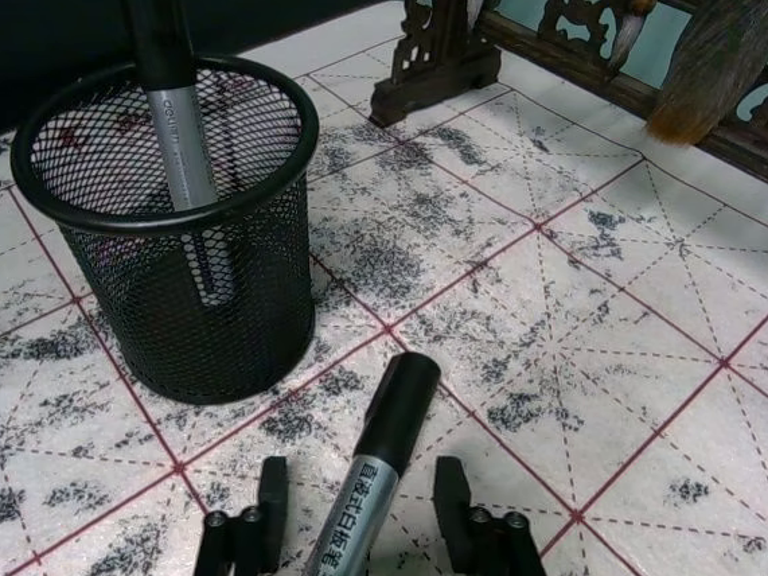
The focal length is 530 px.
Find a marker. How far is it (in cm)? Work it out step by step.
Position in the image: (398, 409)
Opposite edges: (350, 467), (396, 486)
Span in pixels = √((396 - 350)² + (486 - 467)²) = 50 px
Physical span ≈ 1.7 cm
Distance = focal length · physical span / span in pixels = 530 · 1.7 / 50 = 18.0 cm
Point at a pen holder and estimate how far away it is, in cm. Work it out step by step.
Position in the image: (201, 288)
Opposite edges: (90, 285), (314, 147)
Span in pixels = √((314 - 90)² + (285 - 147)²) = 263 px
Physical span ≈ 8.2 cm
Distance = focal length · physical span / span in pixels = 530 · 8.2 / 263 = 16.5 cm
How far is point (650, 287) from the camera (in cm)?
24.9
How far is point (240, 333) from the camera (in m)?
0.184
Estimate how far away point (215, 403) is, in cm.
20.9
